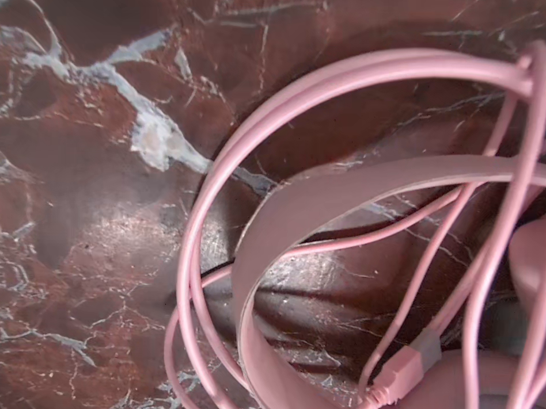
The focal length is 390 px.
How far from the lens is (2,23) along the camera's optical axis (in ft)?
0.431

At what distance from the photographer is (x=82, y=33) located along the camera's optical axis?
139mm

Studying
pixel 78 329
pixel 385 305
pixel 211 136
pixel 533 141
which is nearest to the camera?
pixel 533 141

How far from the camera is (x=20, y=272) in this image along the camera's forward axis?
17.0 cm

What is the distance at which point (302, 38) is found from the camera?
0.158 metres

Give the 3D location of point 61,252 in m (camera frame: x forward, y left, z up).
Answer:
(0.170, 0.102, -0.022)

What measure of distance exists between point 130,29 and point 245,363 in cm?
12.8

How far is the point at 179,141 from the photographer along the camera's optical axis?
0.535 ft

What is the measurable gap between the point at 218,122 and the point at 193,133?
0.038ft

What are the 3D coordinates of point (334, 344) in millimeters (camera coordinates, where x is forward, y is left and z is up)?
(223, -32, -73)

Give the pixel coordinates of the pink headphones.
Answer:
(539, 297)

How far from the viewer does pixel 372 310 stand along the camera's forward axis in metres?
0.218

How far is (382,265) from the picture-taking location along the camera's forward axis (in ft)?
0.679

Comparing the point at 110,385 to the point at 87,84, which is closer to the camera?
the point at 87,84

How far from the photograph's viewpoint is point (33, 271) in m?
0.171

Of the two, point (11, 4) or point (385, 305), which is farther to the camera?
point (385, 305)

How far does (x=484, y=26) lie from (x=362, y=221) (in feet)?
0.277

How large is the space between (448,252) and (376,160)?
2.43 inches
